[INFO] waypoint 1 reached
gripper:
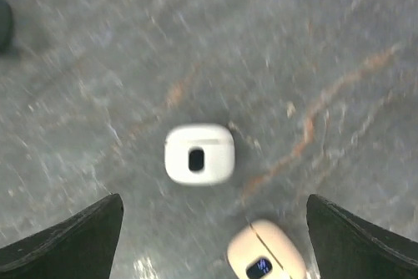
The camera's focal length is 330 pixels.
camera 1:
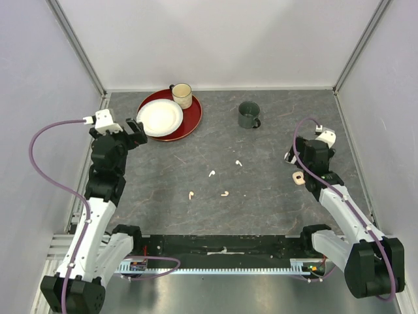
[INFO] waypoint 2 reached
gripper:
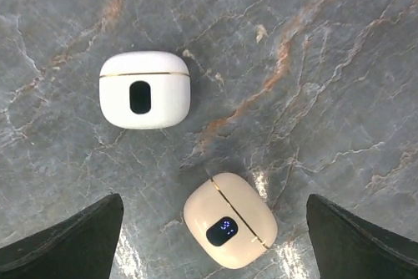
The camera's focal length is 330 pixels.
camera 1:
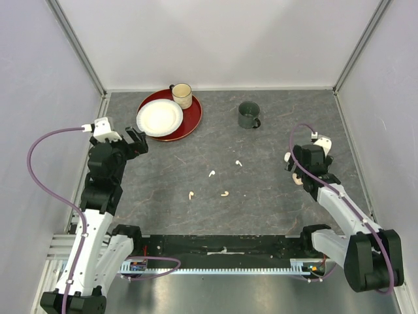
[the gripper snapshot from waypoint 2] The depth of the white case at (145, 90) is 7 inches.
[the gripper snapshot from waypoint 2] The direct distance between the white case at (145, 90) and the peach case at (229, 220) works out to 3 inches.
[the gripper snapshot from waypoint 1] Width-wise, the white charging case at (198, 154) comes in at 2 inches.
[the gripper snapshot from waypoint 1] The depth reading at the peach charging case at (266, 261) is 9 inches.
